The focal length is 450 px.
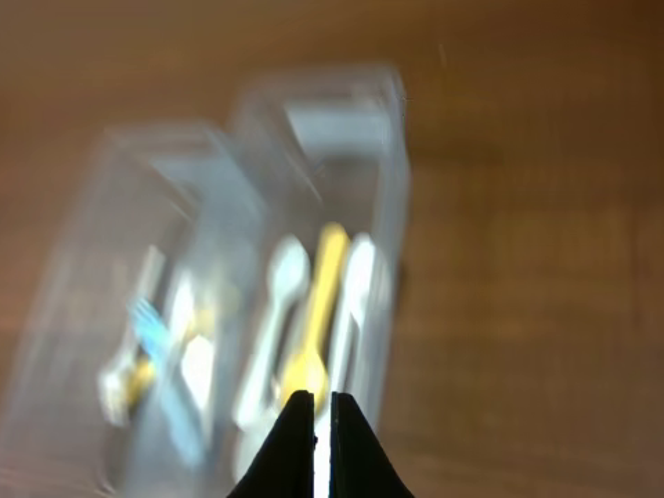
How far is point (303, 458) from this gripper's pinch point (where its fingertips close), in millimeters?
24

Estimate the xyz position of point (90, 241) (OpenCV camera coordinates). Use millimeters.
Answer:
(-274, -9, 500)

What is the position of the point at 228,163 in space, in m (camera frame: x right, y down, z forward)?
(-0.084, -0.070, 0.365)

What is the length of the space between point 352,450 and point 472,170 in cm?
35.7

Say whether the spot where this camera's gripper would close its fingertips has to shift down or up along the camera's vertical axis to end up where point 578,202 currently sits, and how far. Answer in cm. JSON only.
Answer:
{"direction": "up", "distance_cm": 7.1}

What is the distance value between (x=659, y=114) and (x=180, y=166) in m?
0.411

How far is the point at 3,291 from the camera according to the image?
1.688 feet

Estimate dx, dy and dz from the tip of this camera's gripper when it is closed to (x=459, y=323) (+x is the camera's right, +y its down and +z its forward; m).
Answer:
(0.100, 0.022, 0.251)

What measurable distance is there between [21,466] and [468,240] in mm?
463

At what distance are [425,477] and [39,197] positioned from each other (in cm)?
55.0

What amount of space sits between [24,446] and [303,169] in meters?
0.383

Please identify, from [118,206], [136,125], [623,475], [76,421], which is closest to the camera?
[623,475]

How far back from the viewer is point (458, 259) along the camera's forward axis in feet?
1.197

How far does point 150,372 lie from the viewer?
41.2 centimetres

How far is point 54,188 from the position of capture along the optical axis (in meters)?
0.555

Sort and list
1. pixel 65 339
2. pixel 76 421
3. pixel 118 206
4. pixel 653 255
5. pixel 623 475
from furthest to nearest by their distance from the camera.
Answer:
pixel 118 206 → pixel 65 339 → pixel 76 421 → pixel 653 255 → pixel 623 475

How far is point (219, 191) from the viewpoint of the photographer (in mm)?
468

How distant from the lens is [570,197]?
356 millimetres

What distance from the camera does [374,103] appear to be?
1.221 ft

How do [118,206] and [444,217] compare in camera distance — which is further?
[118,206]

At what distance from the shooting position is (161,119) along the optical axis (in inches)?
21.24

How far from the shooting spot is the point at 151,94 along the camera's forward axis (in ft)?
1.852

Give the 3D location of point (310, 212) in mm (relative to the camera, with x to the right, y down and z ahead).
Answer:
(-20, -35, 424)

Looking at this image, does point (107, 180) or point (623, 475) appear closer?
point (623, 475)

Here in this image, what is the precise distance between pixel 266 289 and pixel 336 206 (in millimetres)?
100

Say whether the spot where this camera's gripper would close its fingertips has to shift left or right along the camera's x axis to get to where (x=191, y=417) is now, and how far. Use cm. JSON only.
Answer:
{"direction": "left", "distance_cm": 11.8}

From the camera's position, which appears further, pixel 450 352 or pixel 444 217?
pixel 444 217
